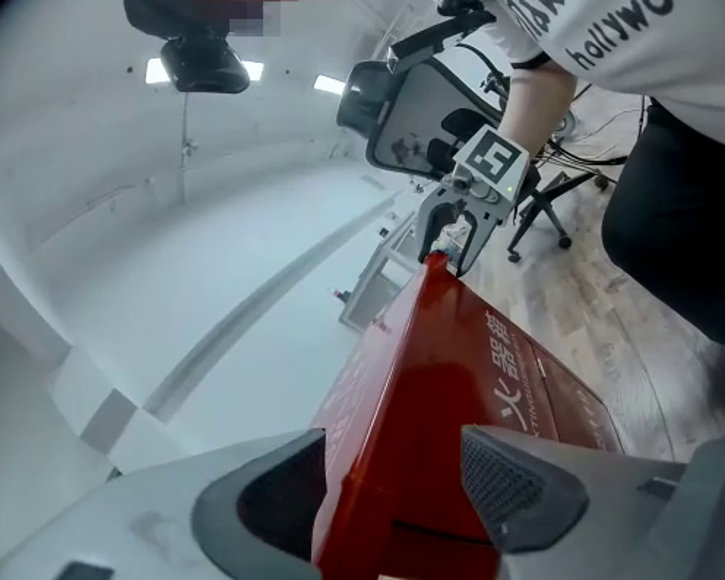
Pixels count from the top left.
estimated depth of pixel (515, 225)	1.39 m
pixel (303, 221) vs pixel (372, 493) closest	Pixel (372, 493)
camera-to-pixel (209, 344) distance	1.59 m
